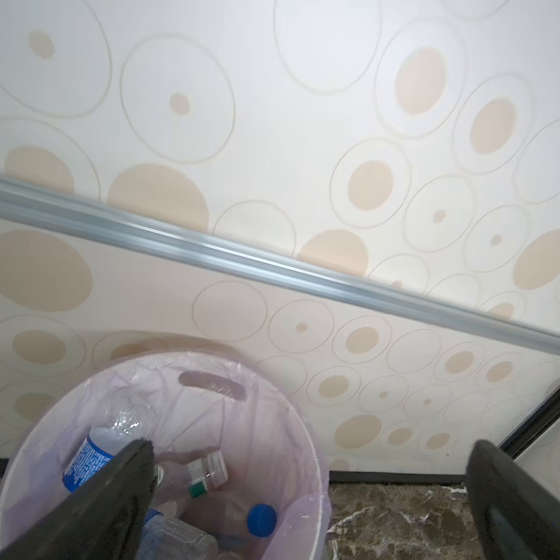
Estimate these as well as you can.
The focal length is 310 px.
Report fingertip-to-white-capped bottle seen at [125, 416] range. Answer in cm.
36.6 cm
